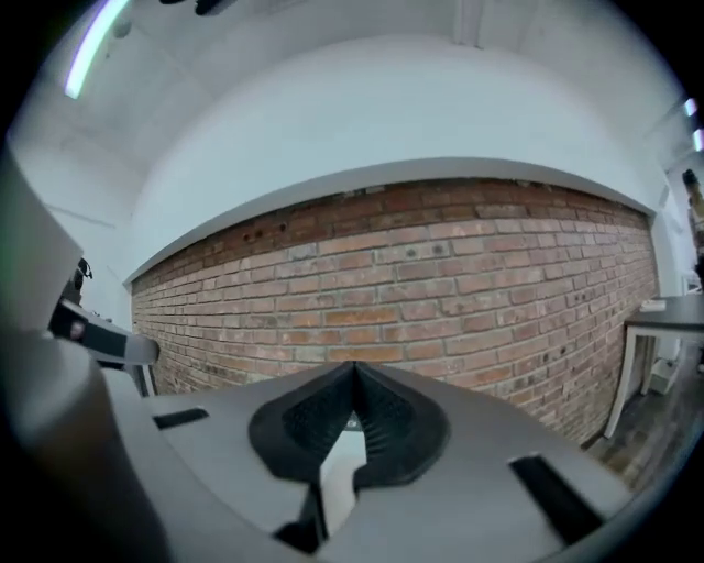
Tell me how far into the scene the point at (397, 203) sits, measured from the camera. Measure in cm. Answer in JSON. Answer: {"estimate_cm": 52.0}
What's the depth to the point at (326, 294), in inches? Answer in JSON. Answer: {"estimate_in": 21.1}
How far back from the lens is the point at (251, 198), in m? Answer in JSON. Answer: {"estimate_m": 0.477}
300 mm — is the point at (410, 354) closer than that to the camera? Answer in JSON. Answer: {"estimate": false}
